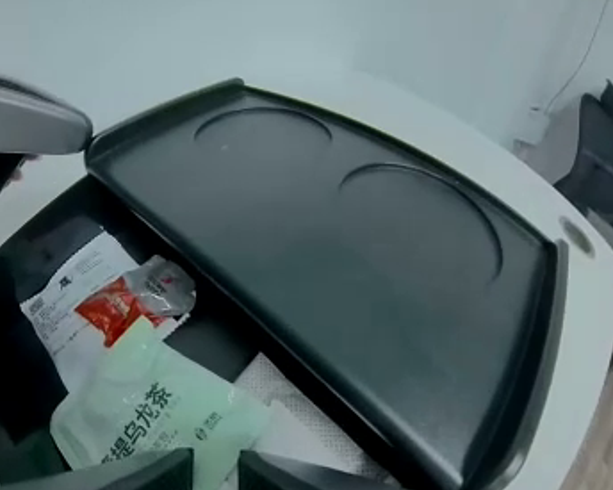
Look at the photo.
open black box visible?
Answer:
Yes
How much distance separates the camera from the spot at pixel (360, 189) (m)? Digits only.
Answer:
0.145
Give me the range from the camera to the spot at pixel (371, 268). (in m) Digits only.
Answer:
0.111
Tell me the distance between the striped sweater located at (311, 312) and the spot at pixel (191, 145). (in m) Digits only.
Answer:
Not visible
